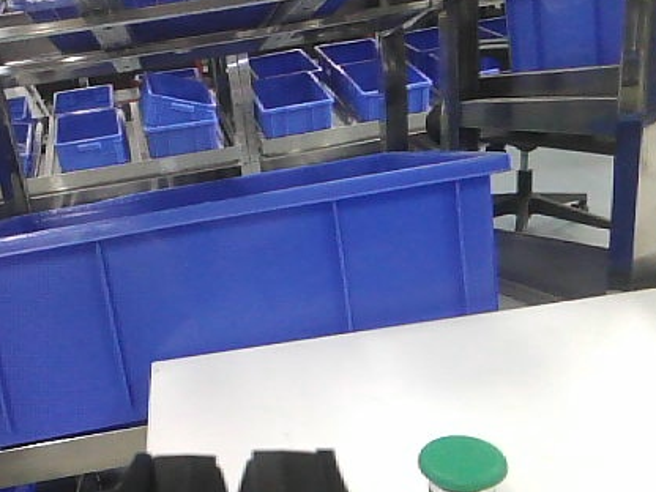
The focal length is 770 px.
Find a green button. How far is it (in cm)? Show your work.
Location: (459, 464)
Endpoints: (420, 464), (506, 464)
Span in the image = 506 - 420 = 86 px
Physical span ≈ 3.6 cm
Depth = focal length × physical span / span in the image = 770 × 3.6 / 86 = 32.2 cm
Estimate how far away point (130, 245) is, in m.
0.602
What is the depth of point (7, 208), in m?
1.272
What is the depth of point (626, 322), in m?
0.577
